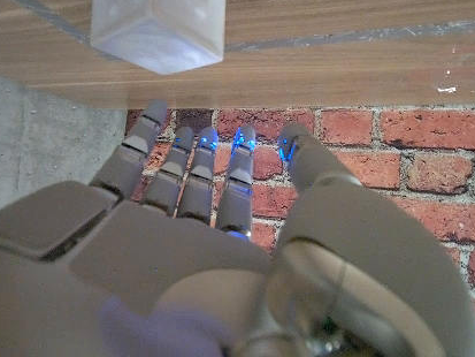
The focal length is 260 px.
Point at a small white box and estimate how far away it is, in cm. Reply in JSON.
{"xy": [158, 2], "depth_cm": 11.2}
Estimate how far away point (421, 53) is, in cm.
24.6
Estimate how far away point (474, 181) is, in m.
0.41
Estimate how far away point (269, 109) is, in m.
0.50
